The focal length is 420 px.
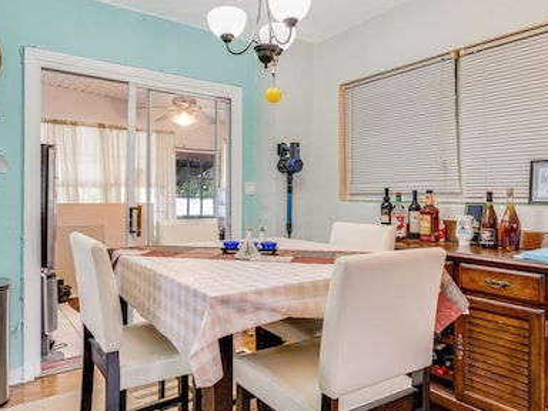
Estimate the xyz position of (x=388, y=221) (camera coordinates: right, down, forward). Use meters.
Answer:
(0.81, 0.12, 3.08)

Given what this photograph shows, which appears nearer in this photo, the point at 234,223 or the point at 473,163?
the point at 473,163

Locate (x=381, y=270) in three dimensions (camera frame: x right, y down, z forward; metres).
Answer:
(0.30, 0.18, 1.21)

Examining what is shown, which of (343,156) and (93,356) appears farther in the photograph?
(343,156)

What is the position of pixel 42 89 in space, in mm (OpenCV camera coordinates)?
(-1636, -819, 2769)

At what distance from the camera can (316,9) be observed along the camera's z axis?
3189mm

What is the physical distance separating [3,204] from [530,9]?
3.33 metres

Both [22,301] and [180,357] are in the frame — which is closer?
[180,357]

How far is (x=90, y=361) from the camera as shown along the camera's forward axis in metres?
1.63

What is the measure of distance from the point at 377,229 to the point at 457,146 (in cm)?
97

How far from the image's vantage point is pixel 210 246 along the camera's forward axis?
2.30 meters

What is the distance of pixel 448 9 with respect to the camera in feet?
9.39

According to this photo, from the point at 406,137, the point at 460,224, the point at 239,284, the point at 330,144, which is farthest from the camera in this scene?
the point at 330,144

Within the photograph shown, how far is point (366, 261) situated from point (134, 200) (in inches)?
94.5

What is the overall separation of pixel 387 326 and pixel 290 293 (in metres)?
0.31

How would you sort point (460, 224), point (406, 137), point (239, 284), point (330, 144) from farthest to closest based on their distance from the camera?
point (330, 144) → point (406, 137) → point (460, 224) → point (239, 284)

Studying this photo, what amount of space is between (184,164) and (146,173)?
37 cm

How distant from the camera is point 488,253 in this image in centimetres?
222

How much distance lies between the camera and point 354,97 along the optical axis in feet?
11.7

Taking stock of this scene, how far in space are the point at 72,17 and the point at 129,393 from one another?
2.52 metres

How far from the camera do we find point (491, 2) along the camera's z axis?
8.67 feet

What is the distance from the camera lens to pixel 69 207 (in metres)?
3.69

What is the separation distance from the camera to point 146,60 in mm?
3097
